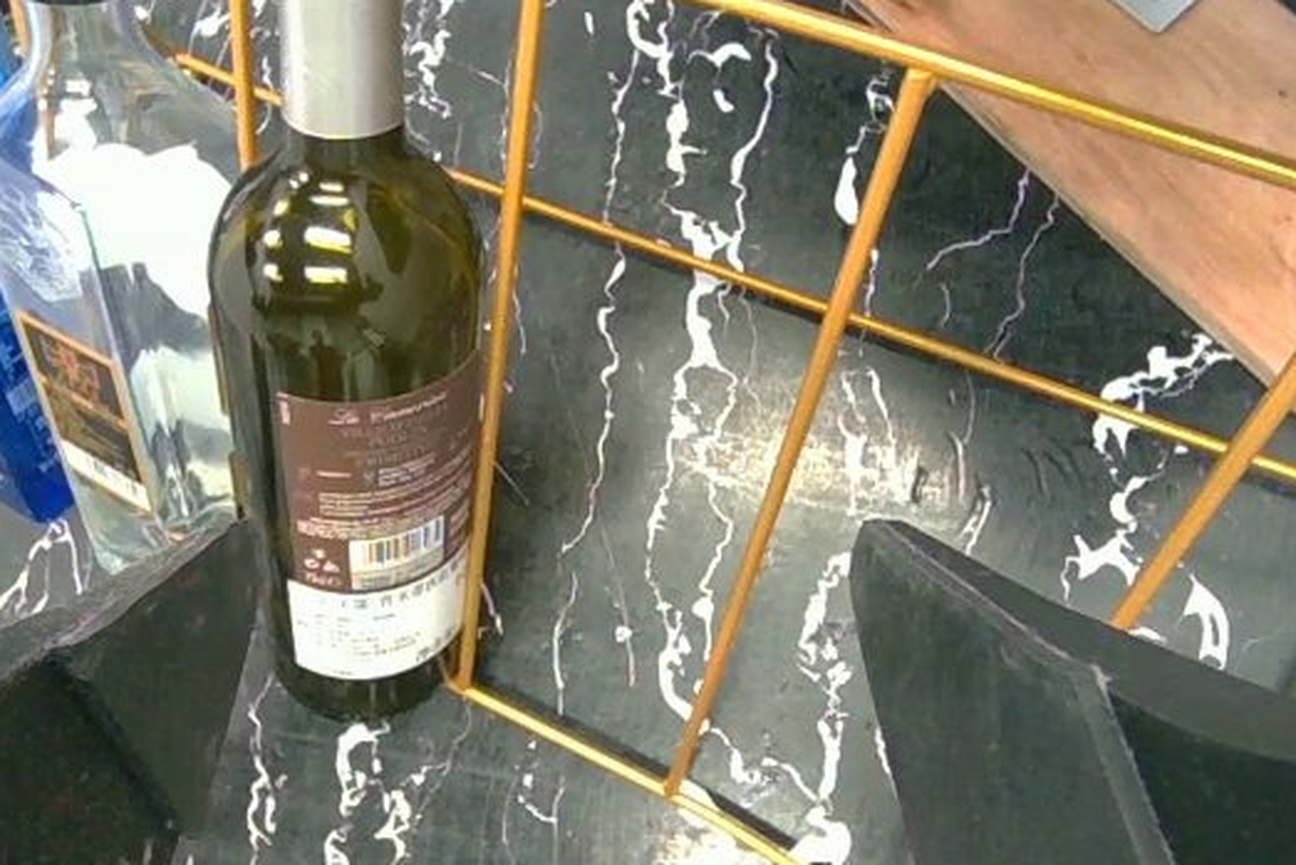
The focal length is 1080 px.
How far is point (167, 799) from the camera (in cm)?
11.5
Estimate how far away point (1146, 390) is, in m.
0.37
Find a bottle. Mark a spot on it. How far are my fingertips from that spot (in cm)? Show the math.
Where the fingertips would meet: at (510, 527), depth ≈ 14.9 cm
Bottle: at (350, 246), depth ≈ 26.0 cm
Forward = object depth - fingertip depth = 26.0 - 14.9 = 11.1 cm
Right of the fingertips ≈ -4.4 cm
Down from the fingertips ≈ -5.5 cm
Straight-line distance = sqrt(forward^2 + right^2 + down^2) = sqrt(11.1^2 + (-4.4)^2 + (-5.5)^2) = 13.1 cm
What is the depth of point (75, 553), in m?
0.47
